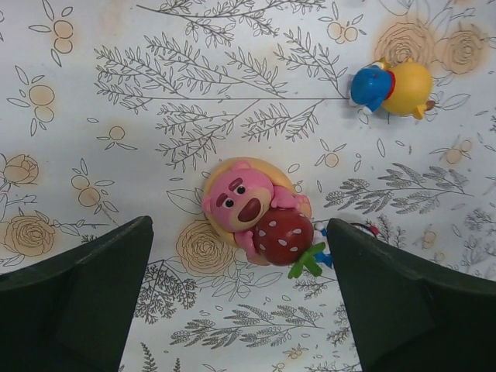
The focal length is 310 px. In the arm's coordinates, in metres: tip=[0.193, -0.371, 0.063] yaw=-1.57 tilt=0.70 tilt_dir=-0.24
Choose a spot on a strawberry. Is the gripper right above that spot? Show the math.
Strawberry: at (284, 238)
Spot straight below the gripper: (236, 220)
Gap right in the picture ≈ 0.021 m
Gap up in the picture ≈ -0.005 m
Picture right, in the arm's axes = (cos(yaw), sin(yaw)) = (cos(-1.57), sin(-1.57)) = (0.001, -1.000)
Picture up, in the arm's axes = (-sin(yaw), cos(yaw)) = (1.000, 0.001)
Move = gap right × picture right + gap up × picture up = 0.021 × (0.001, -1.000) + (-0.005) × (1.000, 0.001) = (-0.005, -0.021) m
New position = tip + move = (0.193, -0.371) + (-0.005, -0.021) = (0.188, -0.392) m
Distance to move = √((-0.005)² + (-0.021)²) = 0.022 m
Lined up (within 0.02 m)? 0.022 ≥ 0.02, so no
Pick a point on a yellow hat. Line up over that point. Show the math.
Yellow hat: at (411, 87)
Spot straight below the gripper: (236, 220)
Gap right in the picture ≈ 0.098 m
Gap up in the picture ≈ 0.069 m
Picture right, in the arm's axes = (cos(yaw), sin(yaw)) = (cos(-1.57), sin(-1.57)) = (0.001, -1.000)
Picture up, in the arm's axes = (-sin(yaw), cos(yaw)) = (1.000, 0.001)
Move = gap right × picture right + gap up × picture up = 0.098 × (0.001, -1.000) + 0.069 × (1.000, 0.001) = (0.069, -0.098) m
New position = tip + move = (0.193, -0.371) + (0.069, -0.098) = (0.262, -0.469) m
Distance to move = √(0.069² + (-0.098)²) = 0.120 m
Already lined up (within 0.02 m)? 0.120 ≥ 0.02, so no
